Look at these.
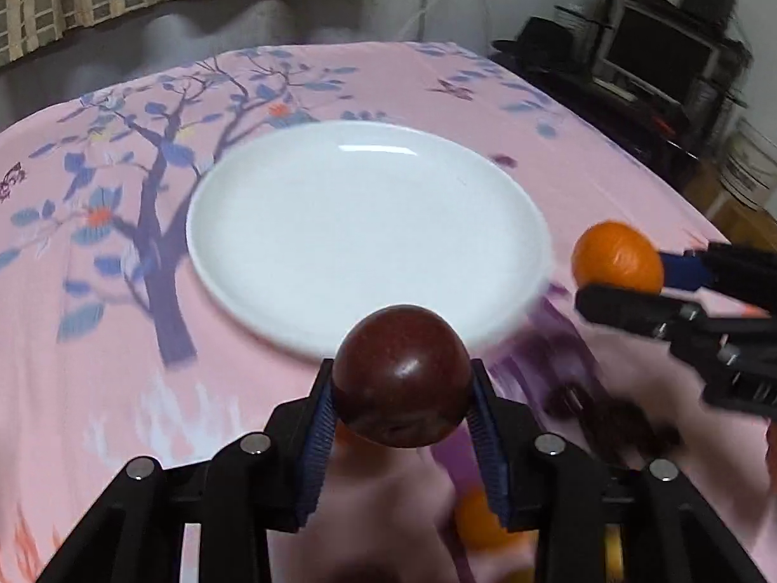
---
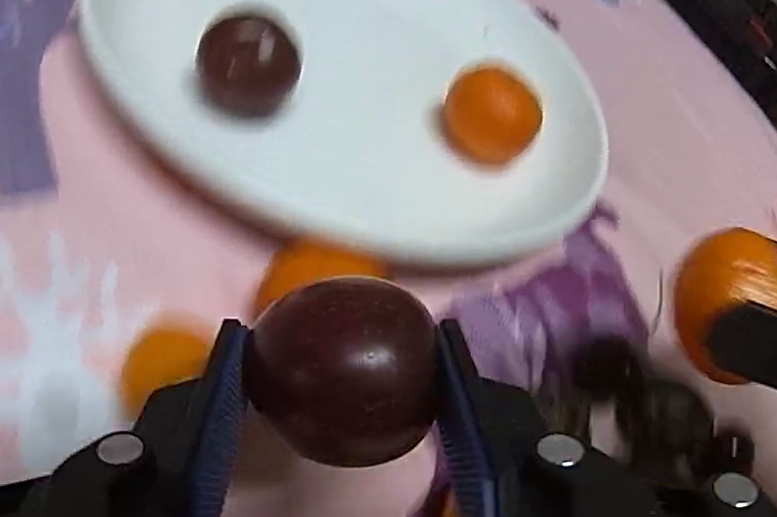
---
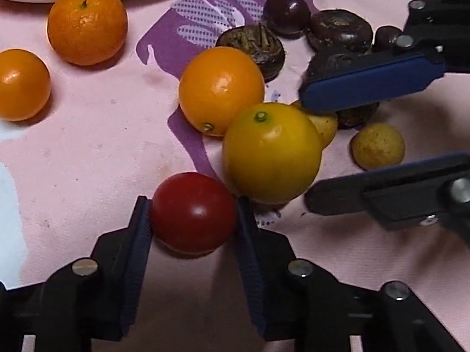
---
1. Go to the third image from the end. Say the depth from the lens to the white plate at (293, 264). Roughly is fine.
10 inches.
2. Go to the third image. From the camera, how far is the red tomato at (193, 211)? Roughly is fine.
4 inches.
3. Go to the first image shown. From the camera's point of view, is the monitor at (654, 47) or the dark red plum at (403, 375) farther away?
The monitor.
